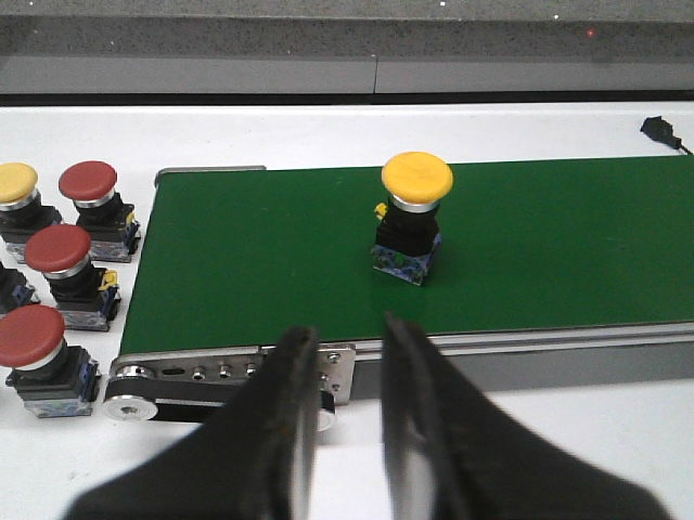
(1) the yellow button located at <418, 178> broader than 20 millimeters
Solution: Yes
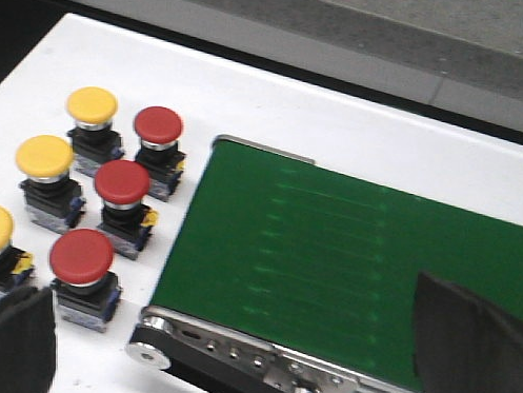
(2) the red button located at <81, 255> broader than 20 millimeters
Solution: Yes
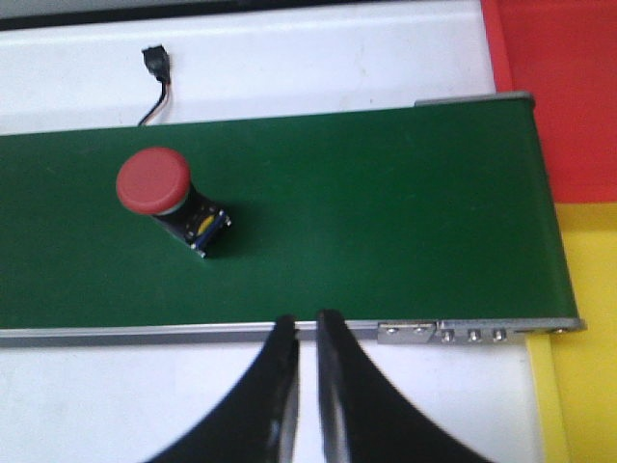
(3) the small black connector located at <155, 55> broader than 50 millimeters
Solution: No
